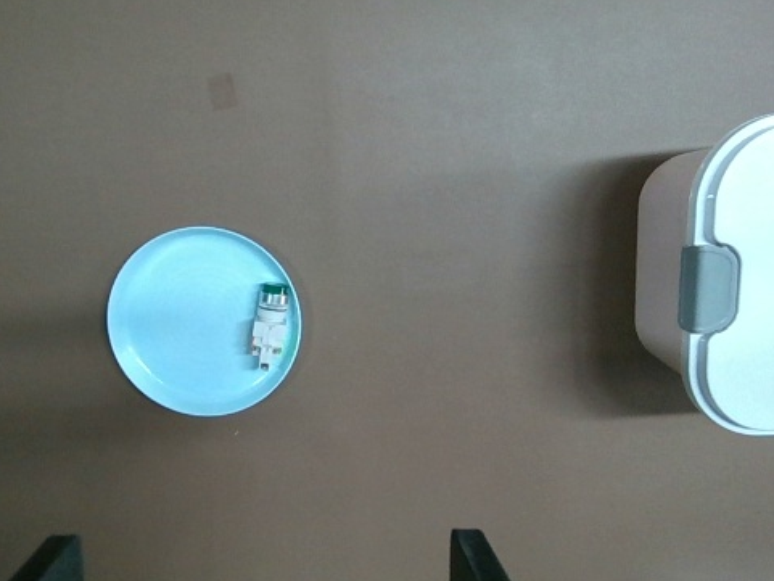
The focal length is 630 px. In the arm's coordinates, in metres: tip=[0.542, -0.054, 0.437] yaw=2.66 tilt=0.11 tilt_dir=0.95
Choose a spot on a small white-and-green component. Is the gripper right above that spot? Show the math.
Small white-and-green component: pixel (271, 327)
Where the gripper would land: (305, 286)
Gap right in the picture ~ -0.032 m
Gap up in the picture ~ -0.032 m
Picture right, in the arm's axes = (cos(yaw), sin(yaw)) = (cos(2.66), sin(2.66)) = (-0.886, 0.463)
Picture up, in the arm's axes = (-sin(yaw), cos(yaw)) = (-0.463, -0.886)
Move = gap right * picture right + gap up * picture up = -0.032 * (-0.886, 0.463) + (-0.032) * (-0.463, -0.886) = (0.043, 0.014) m
Target = tip + move = (0.542, -0.054) + (0.043, 0.014) = (0.585, -0.040) m
Length of the move = sqrt(0.043**2 + 0.014**2) = 0.045 m
Lined up (within 0.02 m)? 0.045 >= 0.02, so no
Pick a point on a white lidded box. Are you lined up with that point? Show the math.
White lidded box: pixel (761, 288)
Where the gripper would land: (305, 286)
Gap right in the picture ~ 0.332 m
Gap up in the picture ~ 0.018 m
Picture right, in the arm's axes = (cos(yaw), sin(yaw)) = (cos(2.66), sin(2.66)) = (-0.886, 0.463)
Picture up, in the arm's axes = (-sin(yaw), cos(yaw)) = (-0.463, -0.886)
Move = gap right * picture right + gap up * picture up = 0.332 * (-0.886, 0.463) + 0.018 * (-0.463, -0.886) = (-0.302, 0.138) m
Target = tip + move = (0.542, -0.054) + (-0.302, 0.138) = (0.240, 0.084) m
Length of the move = sqrt((-0.302)**2 + 0.138**2) = 0.332 m
Lined up (within 0.02 m)? 0.332 >= 0.02, so no
